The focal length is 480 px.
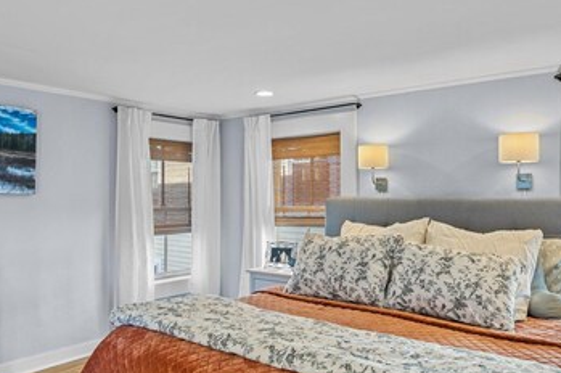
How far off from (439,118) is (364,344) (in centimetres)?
230

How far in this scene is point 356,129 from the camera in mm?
4162

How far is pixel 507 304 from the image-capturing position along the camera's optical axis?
2.35 m

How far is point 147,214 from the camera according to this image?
4.50 m

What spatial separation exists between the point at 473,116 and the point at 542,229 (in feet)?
3.23

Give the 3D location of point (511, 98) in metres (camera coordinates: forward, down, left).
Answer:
(3.36, -0.62, -1.66)

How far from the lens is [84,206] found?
421 centimetres

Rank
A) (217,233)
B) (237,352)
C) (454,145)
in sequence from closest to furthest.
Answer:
(237,352) → (454,145) → (217,233)

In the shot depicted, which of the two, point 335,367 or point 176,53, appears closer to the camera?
point 335,367

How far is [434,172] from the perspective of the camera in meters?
3.74

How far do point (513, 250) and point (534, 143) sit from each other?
832 mm

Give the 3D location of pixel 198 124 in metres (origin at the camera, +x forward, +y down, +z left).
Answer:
(5.11, -0.65, 0.85)

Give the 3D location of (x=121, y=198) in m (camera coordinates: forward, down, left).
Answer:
(4.35, 0.11, 1.41)

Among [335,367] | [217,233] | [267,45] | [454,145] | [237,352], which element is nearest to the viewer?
[335,367]

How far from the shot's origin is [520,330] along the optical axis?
2.31m

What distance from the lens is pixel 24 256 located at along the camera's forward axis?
12.5 feet

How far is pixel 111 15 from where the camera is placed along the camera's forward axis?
91.2 inches

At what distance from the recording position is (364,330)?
2295 mm

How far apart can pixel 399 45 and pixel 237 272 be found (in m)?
3.16

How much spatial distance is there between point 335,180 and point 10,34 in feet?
8.92

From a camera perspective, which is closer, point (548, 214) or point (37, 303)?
point (548, 214)

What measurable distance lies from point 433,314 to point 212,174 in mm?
3205

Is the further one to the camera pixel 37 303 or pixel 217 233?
pixel 217 233
